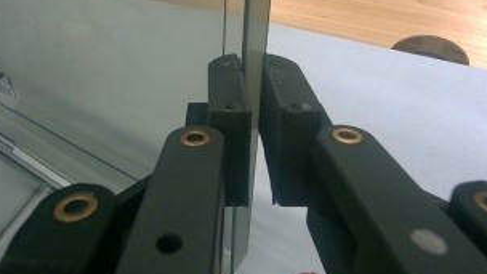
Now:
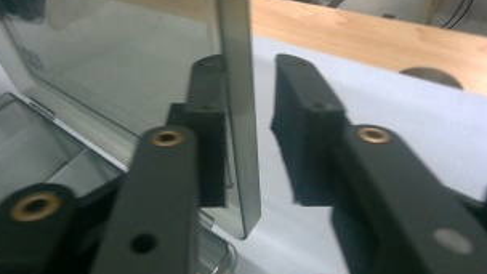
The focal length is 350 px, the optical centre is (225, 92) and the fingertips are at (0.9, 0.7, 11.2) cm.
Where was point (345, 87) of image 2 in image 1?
[334, 73]
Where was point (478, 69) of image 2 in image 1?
[483, 33]
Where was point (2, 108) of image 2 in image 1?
out of view
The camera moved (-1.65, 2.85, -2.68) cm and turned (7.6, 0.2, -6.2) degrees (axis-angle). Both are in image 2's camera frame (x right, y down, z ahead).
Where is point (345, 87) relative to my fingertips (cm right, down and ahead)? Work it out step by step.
Same point in image 1: (334, 73)
Lens distortion: small
Without the rotation = (334, 73) rotated by (-7.6, -0.2, 6.2) degrees = (332, 131)
Shift in y = 131 - 87 = 44 px
Pixels from centre = 131 - 92 = 39 px
Depth = (focal length · move down - pixels from centre · move ahead) / shift = (350 · 2.85 - 39 · (-2.68)) / 44 = (997.5 - (-104.52)) / 44 = 1102.02 / 44 = 25.0 cm
Right of the camera = (x - centre x) · depth / focal length = (345 - 225) · 25.0 / 350 = 8.6 cm
Down from the camera = (y - centre y) · depth / focal length = (87 - 92) · 25.0 / 350 = -0.4 cm
From the fingertips = (right, down, depth) - fingertips = (8.6, -0.4, 25.0) - (0.9, 0.7, 11.2) = (7.7, -1.1, 13.8) cm
Between the fingers? no
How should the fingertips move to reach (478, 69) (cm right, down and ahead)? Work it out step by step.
Same point in image 1: (483, 33)
Lens distortion: small
Without the rotation = (483, 33) rotated by (-7.6, -0.2, 6.2) degrees = (481, 108)
Shift in y = 108 - 69 = 39 px
Pixels from centre = 108 - 92 = 16 px
Depth = (focal length · move down - pixels from centre · move ahead) / shift = (350 · 2.85 - 16 · (-2.68)) / 39 = (997.5 - (-42.88)) / 39 = 1040.38 / 39 = 26.7 cm
Right of the camera ≈ 19.5 cm
Down from the camera ≈ -1.8 cm
From the fingertips = (right, down, depth) - fingertips = (19.5, -1.8, 26.7) - (0.9, 0.7, 11.2) = (18.6, -2.5, 15.5) cm
Between the fingers? no
